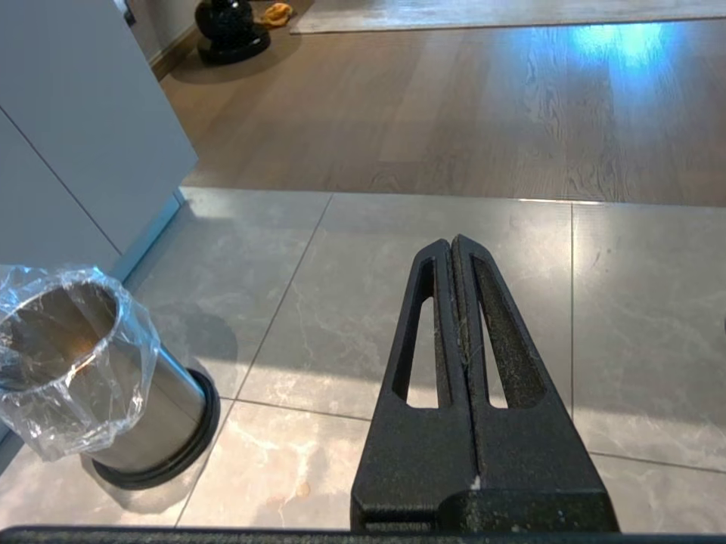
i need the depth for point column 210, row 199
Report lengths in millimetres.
1277mm.
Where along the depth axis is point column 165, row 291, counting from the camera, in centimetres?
108.3cm or so.
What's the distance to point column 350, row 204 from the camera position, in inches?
About 45.5in from the camera.
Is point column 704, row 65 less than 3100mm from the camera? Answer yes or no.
yes
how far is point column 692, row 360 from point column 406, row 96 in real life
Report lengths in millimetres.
I get 1073mm.
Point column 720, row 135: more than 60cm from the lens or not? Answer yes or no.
yes
